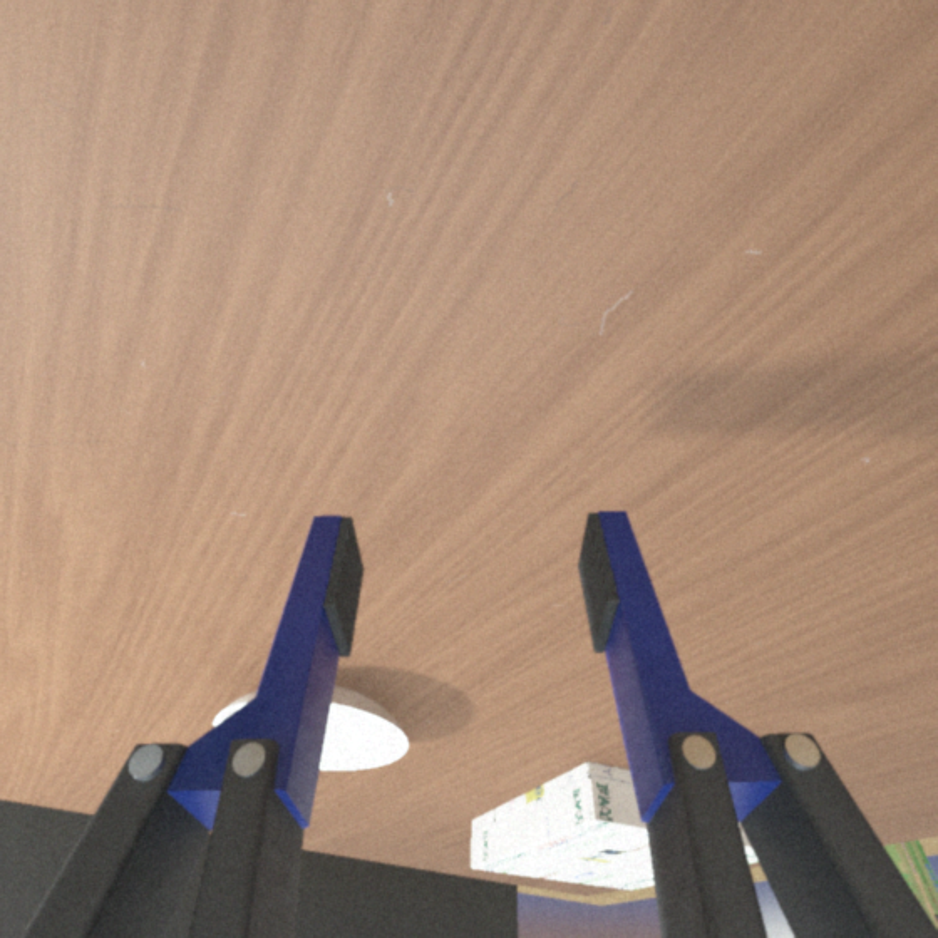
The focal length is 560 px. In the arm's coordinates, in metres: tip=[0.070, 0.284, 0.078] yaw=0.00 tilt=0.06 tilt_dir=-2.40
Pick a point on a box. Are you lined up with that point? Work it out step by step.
Box: pixel (572, 831)
Going straight down, the gripper lands at: (475, 421)
Error right in the picture ~ 0.059 m
Error up in the picture ~ -0.300 m
Picture right, in the arm's axes = (cos(yaw), sin(yaw)) = (cos(0.00), sin(0.00)) = (1.000, 0.000)
Picture up, in the arm's axes = (-sin(yaw), cos(yaw)) = (0.000, 1.000)
Move = error right * picture right + error up * picture up = 0.059 * (1.000, 0.000) + (-0.300) * (0.000, 1.000) = (0.059, -0.300) m
Target = tip + move = (0.070, 0.284) + (0.059, -0.300) = (0.129, -0.016) m
Distance to move = sqrt(0.059**2 + (-0.300)**2) = 0.306 m
Lined up (within 0.02 m)? 0.306 >= 0.02, so no
